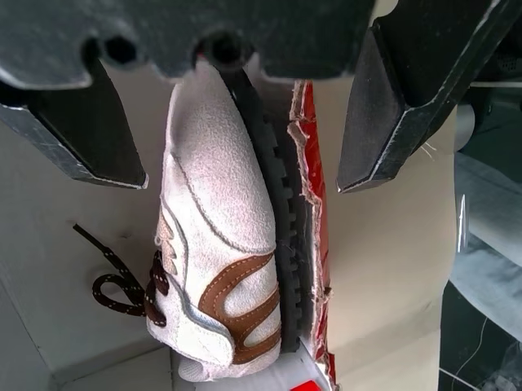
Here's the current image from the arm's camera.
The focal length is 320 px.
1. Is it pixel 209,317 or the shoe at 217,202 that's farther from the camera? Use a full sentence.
Between pixel 209,317 and the shoe at 217,202, the more distant from the lens is pixel 209,317.
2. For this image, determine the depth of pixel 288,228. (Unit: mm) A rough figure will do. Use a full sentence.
In camera coordinates, pixel 288,228 has a depth of 129 millimetres.
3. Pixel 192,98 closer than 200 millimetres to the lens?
yes
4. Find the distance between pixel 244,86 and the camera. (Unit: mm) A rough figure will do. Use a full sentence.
The distance between the lens and pixel 244,86 is 103 millimetres.
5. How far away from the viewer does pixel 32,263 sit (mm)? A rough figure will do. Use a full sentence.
Along the camera's viewing axis, pixel 32,263 is 164 millimetres out.
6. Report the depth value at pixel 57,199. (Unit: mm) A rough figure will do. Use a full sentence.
The depth of pixel 57,199 is 158 millimetres.
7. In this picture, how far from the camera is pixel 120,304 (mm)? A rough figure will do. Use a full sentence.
The depth of pixel 120,304 is 177 millimetres.
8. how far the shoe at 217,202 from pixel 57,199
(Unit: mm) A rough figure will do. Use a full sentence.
The 3D distance between the shoe at 217,202 and pixel 57,199 comes to 97 millimetres.
